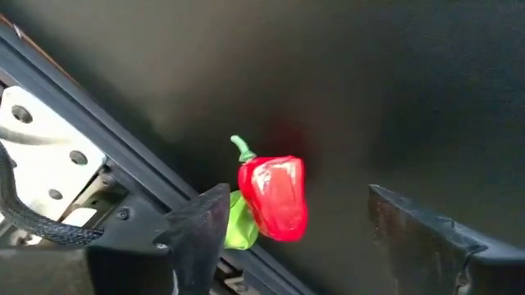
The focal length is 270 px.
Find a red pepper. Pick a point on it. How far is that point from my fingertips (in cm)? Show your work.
Where the fingertips would meet: pixel (289, 196), depth ≈ 11.0 cm
Red pepper: pixel (271, 177), depth ≈ 11.1 cm
Forward = object depth - fingertip depth = 11.1 - 11.0 = 0.1 cm
Right of the fingertips ≈ -0.8 cm
Down from the fingertips ≈ -0.8 cm
Straight-line distance = √(forward² + right² + down²) = √(0.1² + (-0.8)² + (-0.8)²) = 1.1 cm
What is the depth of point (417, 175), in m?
0.12
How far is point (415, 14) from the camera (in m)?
0.08
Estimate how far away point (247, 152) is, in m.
0.13
